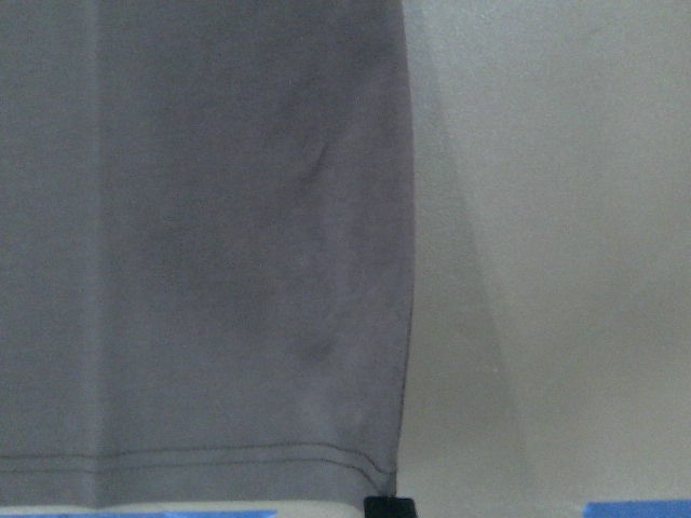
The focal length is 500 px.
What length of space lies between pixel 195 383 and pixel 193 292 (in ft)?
0.118

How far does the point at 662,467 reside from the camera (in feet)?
0.589

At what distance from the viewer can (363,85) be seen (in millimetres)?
189

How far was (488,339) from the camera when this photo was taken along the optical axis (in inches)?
7.32

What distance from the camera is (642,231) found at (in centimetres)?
17.9

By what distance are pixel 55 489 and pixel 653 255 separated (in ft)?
0.824

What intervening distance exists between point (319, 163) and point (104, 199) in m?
0.089

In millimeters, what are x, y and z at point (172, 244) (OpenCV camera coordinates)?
(-69, -5, 199)

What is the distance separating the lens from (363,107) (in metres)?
0.189

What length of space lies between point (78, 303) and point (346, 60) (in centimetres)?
14.4

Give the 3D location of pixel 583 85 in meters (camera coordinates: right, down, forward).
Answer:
(0.086, -0.062, 0.181)

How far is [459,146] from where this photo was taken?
18.6cm

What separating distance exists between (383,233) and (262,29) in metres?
0.092

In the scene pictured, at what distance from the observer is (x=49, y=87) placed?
20.4 cm

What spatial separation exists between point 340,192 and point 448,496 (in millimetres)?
122

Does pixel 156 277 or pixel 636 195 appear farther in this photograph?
pixel 156 277

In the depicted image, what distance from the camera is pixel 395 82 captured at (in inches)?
7.41

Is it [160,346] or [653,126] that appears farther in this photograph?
[160,346]

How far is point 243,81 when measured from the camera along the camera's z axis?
19.5 centimetres

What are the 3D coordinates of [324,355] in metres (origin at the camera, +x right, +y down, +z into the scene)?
(-0.009, 0.038, 0.192)
